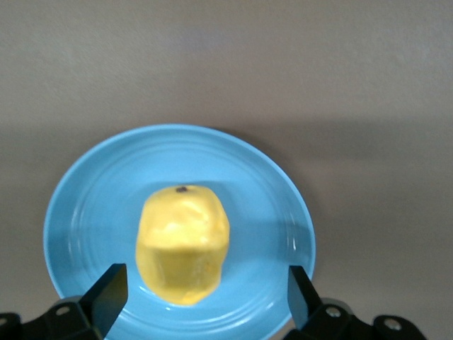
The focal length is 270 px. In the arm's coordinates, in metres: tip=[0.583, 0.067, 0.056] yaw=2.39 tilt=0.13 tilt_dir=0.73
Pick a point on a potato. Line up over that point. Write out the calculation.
Potato: at (182, 241)
Spot straight below the gripper: (211, 260)
Offset right in the image ≈ -0.016 m
Offset up in the image ≈ 0.016 m
Image right, in the arm's axes = (cos(yaw), sin(yaw)) = (cos(2.39), sin(2.39)) = (-0.731, 0.683)
Image up, in the arm's axes = (-sin(yaw), cos(yaw)) = (-0.683, -0.731)
Move = offset right × image right + offset up × image up = -0.016 × (-0.731, 0.683) + 0.016 × (-0.683, -0.731) = (0.001, -0.023) m
New position = tip + move = (0.583, 0.067) + (0.001, -0.023) = (0.584, 0.044) m
Length of the move = √(0.001² + (-0.023)²) = 0.023 m
Lined up before the move (within 0.02 m)? 0.023 ≥ 0.02, so no
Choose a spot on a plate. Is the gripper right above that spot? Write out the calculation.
Plate: at (85, 213)
Spot straight below the gripper: (211, 260)
Offset right in the image ≈ -0.097 m
Offset up in the image ≈ 0.017 m
Image right, in the arm's axes = (cos(yaw), sin(yaw)) = (cos(2.39), sin(2.39)) = (-0.731, 0.683)
Image up, in the arm's axes = (-sin(yaw), cos(yaw)) = (-0.683, -0.731)
Move = offset right × image right + offset up × image up = -0.097 × (-0.731, 0.683) + 0.017 × (-0.683, -0.731) = (0.059, -0.079) m
New position = tip + move = (0.583, 0.067) + (0.059, -0.079) = (0.642, -0.012) m
Length of the move = √(0.059² + (-0.079)²) = 0.099 m
Lined up (within 0.02 m)? 0.099 ≥ 0.02, so no
